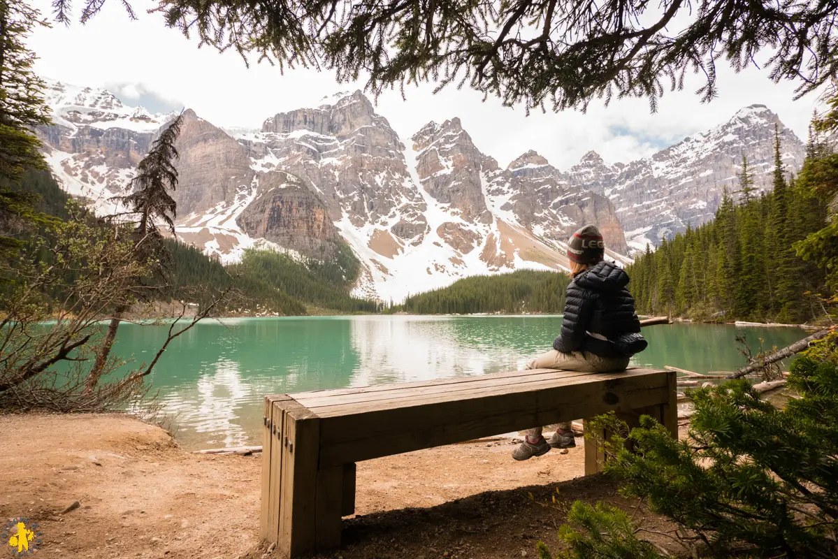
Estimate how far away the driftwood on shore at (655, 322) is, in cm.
400.8
